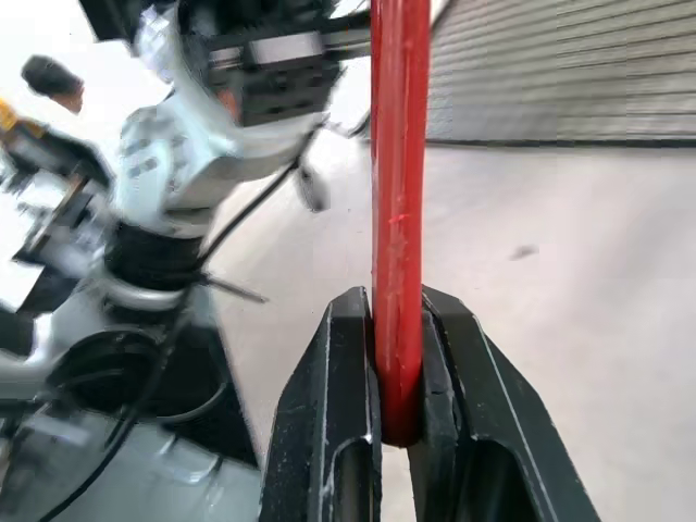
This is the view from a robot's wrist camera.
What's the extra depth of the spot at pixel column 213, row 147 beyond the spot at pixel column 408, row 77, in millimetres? 128 mm
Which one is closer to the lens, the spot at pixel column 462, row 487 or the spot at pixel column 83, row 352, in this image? the spot at pixel column 462, row 487
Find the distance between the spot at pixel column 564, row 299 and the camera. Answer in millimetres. 176 mm
